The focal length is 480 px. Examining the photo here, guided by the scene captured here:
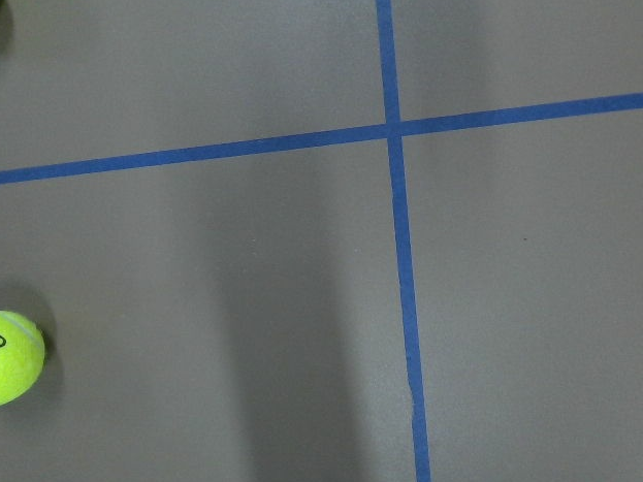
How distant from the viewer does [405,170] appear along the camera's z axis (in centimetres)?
33.2

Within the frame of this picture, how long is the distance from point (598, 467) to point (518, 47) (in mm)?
293

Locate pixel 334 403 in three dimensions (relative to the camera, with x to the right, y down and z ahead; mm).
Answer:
(10, 119, 352)

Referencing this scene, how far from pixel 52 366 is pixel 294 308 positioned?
20.4 cm

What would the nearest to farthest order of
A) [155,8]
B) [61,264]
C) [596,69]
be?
[596,69] < [155,8] < [61,264]

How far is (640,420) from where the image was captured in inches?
12.81

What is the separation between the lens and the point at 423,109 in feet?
1.073

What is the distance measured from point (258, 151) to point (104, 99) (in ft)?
0.409

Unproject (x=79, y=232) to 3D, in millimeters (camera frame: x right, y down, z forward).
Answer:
(-186, -6, 367)

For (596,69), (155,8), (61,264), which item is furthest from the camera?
(61,264)

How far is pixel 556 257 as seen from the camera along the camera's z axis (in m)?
0.324

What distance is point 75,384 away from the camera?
0.378 meters

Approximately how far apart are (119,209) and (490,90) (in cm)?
28.2

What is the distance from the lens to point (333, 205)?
1.117 feet

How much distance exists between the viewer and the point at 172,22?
0.345 meters

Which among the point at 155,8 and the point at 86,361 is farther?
the point at 86,361

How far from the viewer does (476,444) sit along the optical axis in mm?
341

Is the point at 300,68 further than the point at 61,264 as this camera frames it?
No

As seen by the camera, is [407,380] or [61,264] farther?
[61,264]

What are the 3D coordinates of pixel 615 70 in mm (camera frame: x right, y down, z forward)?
(193, -112, 309)

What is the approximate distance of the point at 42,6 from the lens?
0.357m

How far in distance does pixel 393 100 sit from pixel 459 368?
19.4 centimetres

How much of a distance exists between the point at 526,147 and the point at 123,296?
12.33 inches
